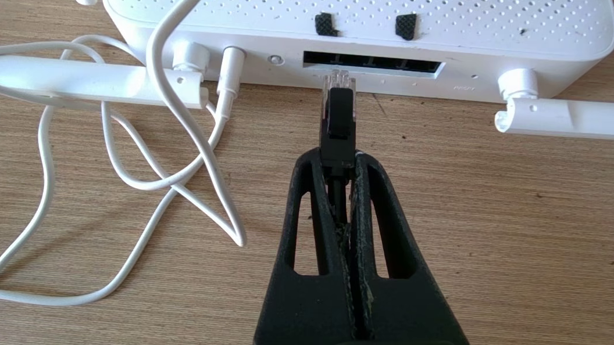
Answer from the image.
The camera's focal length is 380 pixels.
> Relative to point (372, 165), how far back does the white router located at (362, 4) sit, in cm?
2.6 centimeters
> From the camera's point of view, is point (45, 131) more than 9 centimeters away? Write 1 for yes and 0 for no.
1
> How far from the white router located at (362, 4) is point (372, 165), in cm?
6.5 centimeters
> Which of the two, point (237, 110) or point (224, 265), is further from the camera?
point (237, 110)
> Give me the depth of point (65, 37). Give it in cm.
17.5 centimeters
> Can you measure point (258, 169) to point (528, 230), in cm?
11.3 centimeters
